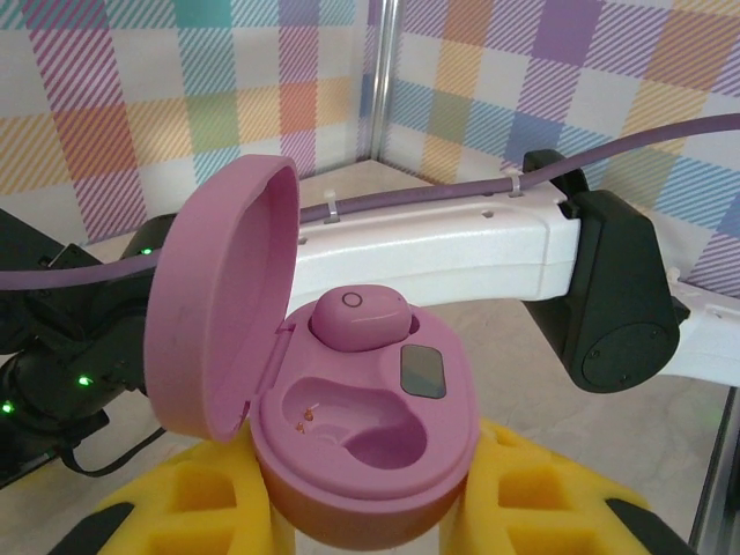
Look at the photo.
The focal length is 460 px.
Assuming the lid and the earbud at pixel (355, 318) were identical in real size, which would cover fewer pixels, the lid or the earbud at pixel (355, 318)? the earbud
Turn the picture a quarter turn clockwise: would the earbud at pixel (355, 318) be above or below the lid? below
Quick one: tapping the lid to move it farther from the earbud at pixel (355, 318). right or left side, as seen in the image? right
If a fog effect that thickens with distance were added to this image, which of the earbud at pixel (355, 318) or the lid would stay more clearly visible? the lid
